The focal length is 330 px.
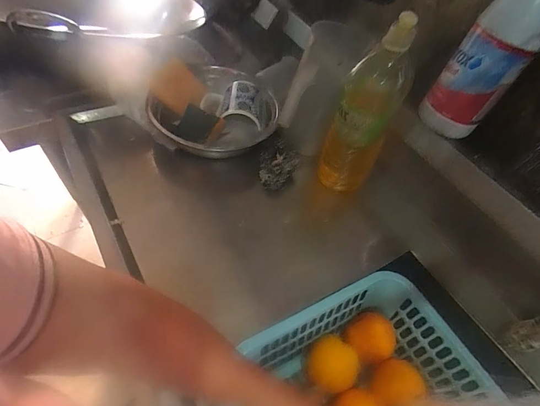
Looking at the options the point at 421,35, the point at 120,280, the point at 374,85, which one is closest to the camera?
the point at 120,280

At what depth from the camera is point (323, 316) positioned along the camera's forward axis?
0.493 m

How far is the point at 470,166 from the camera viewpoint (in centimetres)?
49.6

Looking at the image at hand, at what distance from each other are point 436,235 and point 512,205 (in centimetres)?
11.9

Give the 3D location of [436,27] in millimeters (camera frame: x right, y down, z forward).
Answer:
(277, -292, 554)

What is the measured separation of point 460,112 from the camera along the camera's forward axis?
0.494 m

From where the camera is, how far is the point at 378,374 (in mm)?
490

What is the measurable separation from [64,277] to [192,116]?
42.2 centimetres

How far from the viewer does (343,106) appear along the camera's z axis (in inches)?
18.78

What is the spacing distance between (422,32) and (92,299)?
626 mm

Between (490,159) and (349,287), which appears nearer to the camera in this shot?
(349,287)

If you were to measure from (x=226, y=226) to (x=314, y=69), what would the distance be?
35.0 centimetres

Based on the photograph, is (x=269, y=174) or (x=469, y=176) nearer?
(x=469, y=176)

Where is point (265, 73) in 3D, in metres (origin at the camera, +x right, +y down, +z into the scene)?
(-0.009, -0.286, 0.736)

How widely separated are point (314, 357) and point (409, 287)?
180 mm

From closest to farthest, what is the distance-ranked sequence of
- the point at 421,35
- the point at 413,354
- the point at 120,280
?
1. the point at 120,280
2. the point at 413,354
3. the point at 421,35

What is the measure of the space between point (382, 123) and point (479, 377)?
368mm

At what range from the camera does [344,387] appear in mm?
487

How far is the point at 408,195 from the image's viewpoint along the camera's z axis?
0.578 metres

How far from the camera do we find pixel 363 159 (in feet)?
1.758

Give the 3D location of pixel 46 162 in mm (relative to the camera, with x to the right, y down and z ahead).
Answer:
(-486, -88, 722)

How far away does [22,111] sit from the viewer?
27.23 inches
